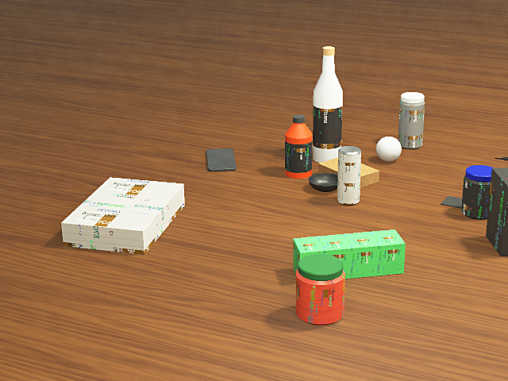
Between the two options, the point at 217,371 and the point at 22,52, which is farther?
the point at 22,52

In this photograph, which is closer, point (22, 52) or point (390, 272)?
point (390, 272)

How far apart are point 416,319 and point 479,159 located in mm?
876

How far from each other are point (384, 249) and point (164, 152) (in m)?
0.89

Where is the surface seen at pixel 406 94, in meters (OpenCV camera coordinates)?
(0.414, -0.261, 2.539)

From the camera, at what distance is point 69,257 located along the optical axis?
1.98 m

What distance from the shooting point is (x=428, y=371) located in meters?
1.57

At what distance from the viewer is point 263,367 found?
1.59m

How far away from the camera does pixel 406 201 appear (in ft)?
7.32

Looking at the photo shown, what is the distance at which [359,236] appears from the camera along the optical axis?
1899 mm

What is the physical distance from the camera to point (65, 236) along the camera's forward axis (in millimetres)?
2021

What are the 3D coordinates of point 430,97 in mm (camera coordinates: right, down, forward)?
(566, -299, 3003)

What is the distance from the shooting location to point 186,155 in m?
2.54

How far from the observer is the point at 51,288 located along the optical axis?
1855 millimetres

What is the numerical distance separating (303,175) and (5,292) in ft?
2.78

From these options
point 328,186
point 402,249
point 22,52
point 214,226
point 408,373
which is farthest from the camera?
point 22,52

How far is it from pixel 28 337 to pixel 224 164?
2.938ft
